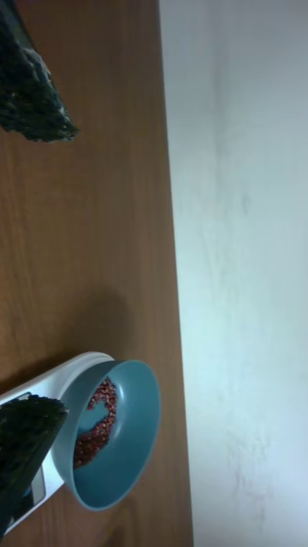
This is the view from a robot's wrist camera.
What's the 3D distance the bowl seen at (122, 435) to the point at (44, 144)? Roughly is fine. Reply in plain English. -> Straight-line distance, the bowl seen at (122, 435) to the point at (44, 144): 17 inches.
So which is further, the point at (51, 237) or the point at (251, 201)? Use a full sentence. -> Between the point at (51, 237) and the point at (251, 201), the object deeper in the scene is the point at (251, 201).
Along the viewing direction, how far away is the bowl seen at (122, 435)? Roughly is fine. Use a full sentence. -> The bowl seen at (122, 435) has a depth from the camera of 16 inches.
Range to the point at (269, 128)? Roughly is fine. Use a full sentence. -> The range from the camera to the point at (269, 128) is 21 inches.
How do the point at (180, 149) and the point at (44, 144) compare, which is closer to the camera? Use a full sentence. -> Checking the point at (180, 149) against the point at (44, 144), the one with less depth is the point at (44, 144).
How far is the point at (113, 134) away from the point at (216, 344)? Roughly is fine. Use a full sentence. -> From the point at (113, 134) to the point at (216, 344) it is 19 inches.
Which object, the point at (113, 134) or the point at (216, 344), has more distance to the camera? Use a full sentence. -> Of the point at (113, 134) and the point at (216, 344), the more remote from the camera is the point at (216, 344).
